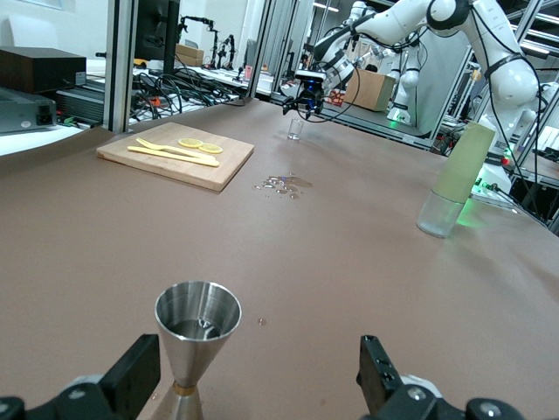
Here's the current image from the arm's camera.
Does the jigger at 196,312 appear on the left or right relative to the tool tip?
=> left
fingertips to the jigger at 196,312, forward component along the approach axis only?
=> 4.1 cm or so.
